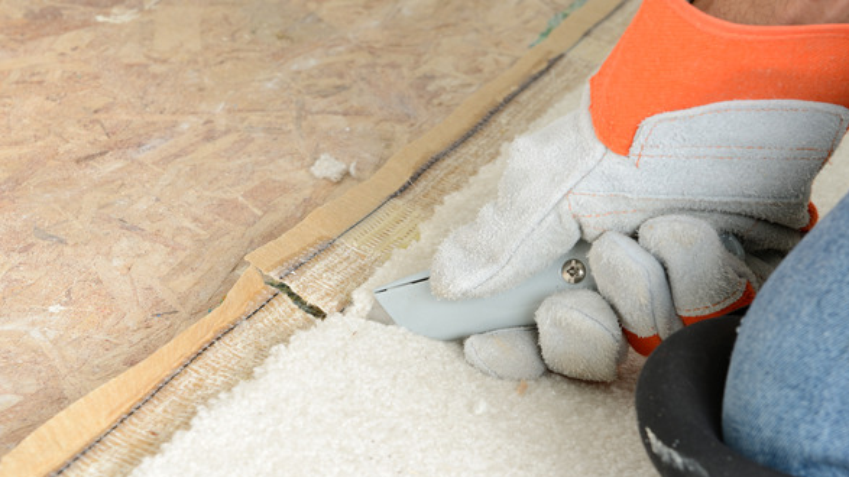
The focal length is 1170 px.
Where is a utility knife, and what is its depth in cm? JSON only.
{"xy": [479, 311], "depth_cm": 52.5}
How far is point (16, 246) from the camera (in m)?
0.57
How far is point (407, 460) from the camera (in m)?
0.48
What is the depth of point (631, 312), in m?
0.49
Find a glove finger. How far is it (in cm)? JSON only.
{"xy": [519, 214], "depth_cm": 50.0}
